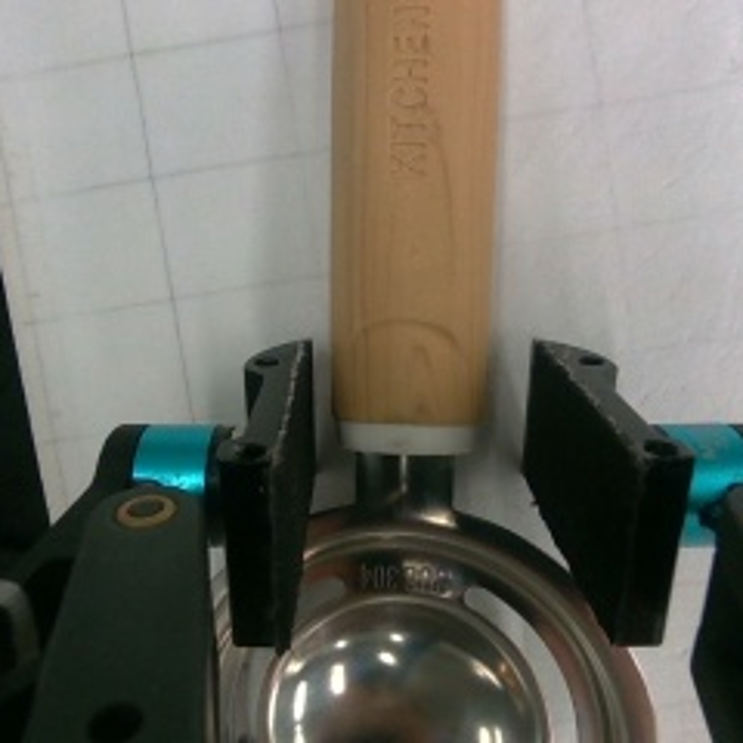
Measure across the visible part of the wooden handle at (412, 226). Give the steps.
Physical size ≈ 2.0 cm
Endpoints: (337, 225), (491, 228)
Apparent size = √((491 - 337)² + (228 - 225)²) = 154 px
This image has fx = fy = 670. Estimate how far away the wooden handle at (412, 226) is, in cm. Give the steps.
Depth = focal length · physical size / apparent size = 670 · 2.0 / 154 = 8.7 cm
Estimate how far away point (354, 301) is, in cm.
8.8
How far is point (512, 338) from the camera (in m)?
0.11
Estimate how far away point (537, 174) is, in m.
0.11
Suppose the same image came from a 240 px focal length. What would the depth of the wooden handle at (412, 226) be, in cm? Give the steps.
Depth = focal length · physical size / apparent size = 240 · 2.0 / 154 = 3.1 cm
